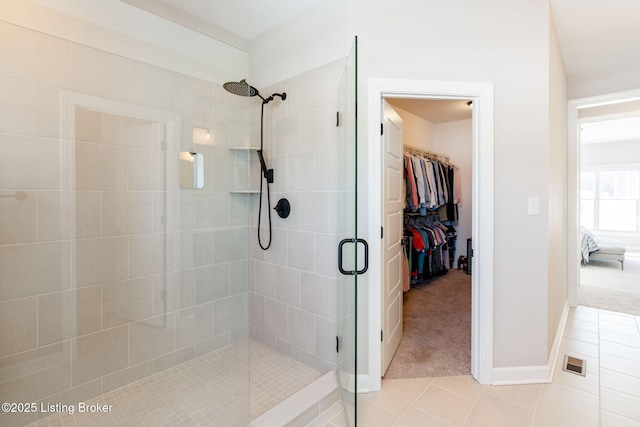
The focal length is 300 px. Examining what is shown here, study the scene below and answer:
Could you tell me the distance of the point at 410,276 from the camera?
396 centimetres

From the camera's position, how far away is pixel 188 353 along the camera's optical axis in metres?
2.13

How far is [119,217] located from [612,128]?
25.9 ft

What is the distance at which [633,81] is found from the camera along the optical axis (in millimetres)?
2875

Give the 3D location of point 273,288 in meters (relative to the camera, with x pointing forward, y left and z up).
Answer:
(2.40, 0.38, -0.61)

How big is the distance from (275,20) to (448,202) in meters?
3.84

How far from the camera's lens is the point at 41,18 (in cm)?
163

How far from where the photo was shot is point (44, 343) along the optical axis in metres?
1.61

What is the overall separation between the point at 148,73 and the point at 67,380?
74.7 inches

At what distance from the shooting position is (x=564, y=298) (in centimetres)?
324

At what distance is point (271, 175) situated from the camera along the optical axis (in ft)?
7.76

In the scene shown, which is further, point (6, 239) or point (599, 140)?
point (599, 140)

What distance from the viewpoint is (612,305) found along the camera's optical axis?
3.48 m

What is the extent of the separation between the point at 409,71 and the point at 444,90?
265 millimetres

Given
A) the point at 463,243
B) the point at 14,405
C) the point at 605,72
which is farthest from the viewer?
the point at 463,243

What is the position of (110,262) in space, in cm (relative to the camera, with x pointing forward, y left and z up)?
(184, 130, -30)

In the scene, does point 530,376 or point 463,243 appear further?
point 463,243

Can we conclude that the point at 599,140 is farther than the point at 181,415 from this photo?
Yes

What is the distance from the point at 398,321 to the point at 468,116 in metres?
3.95

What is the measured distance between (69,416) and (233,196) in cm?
160

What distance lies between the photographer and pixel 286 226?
231 cm

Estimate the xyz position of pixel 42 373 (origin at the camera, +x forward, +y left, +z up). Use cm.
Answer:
(159, 148, -86)

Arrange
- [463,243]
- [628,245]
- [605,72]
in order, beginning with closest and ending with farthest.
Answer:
[605,72], [463,243], [628,245]
